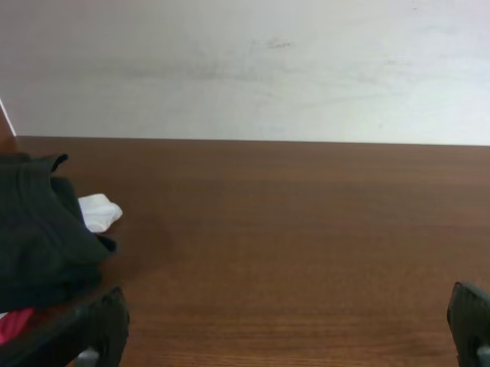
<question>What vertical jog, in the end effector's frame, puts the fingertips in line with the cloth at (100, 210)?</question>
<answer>4.8 inches down</answer>
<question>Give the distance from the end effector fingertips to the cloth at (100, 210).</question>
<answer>14.1 inches</answer>
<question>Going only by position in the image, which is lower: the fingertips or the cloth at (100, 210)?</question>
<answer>the fingertips</answer>
